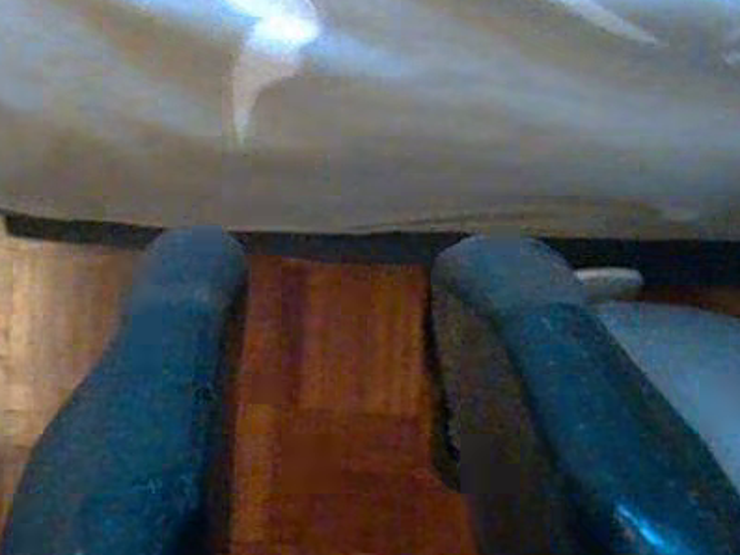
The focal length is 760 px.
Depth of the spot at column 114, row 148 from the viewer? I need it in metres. Depth: 0.230 metres.
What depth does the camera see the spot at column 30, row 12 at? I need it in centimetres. Depth: 19.5 centimetres.
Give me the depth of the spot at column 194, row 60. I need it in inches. Looks like 8.2 inches.
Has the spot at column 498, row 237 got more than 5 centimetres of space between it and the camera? yes
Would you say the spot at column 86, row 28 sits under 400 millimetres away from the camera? yes
